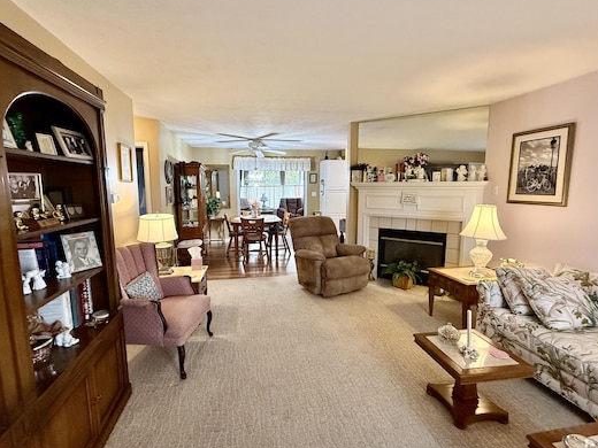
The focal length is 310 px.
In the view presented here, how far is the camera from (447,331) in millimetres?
2067

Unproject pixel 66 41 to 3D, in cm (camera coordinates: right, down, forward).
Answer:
(-154, -120, 198)

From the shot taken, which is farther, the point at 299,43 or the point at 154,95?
the point at 154,95

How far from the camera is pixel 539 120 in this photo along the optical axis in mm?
3056

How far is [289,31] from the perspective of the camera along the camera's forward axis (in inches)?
73.6

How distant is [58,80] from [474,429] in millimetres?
2885

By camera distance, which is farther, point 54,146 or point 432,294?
point 432,294

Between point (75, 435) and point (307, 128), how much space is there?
465cm

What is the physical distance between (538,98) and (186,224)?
17.1 ft

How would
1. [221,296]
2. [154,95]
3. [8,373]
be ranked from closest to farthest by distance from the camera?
1. [8,373]
2. [154,95]
3. [221,296]

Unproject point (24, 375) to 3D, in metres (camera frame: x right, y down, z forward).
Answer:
(-1.02, 0.56, 1.12)

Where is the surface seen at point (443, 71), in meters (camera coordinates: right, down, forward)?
(1.18, -1.25, 2.52)

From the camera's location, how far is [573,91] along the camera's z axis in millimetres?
2745

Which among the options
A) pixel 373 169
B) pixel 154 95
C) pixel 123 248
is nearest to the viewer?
pixel 123 248

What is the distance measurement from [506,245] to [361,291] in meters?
1.77

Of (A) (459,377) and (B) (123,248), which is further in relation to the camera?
(B) (123,248)

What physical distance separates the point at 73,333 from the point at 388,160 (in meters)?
4.40

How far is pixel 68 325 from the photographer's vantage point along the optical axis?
162 centimetres

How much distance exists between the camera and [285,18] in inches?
68.0

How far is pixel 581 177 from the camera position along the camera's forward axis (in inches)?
107

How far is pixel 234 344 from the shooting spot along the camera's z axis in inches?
110

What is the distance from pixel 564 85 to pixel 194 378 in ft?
13.2

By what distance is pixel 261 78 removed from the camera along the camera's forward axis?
2721mm
